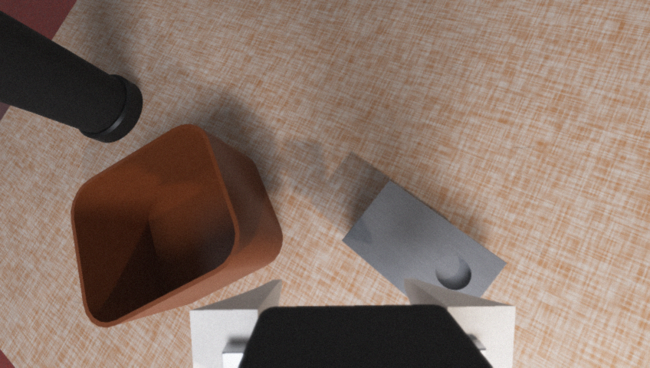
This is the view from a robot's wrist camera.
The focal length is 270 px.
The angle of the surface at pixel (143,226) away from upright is 0 deg.
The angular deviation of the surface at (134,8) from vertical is 90 deg.
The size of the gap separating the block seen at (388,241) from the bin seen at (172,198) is 68 millimetres.
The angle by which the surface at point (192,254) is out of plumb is 90 deg.
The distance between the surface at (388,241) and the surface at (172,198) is 248 millimetres.
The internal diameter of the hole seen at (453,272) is 23 millimetres.
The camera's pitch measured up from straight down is 19 deg.
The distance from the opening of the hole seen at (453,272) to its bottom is 7 millimetres.
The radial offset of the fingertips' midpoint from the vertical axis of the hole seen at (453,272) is 70 millimetres.
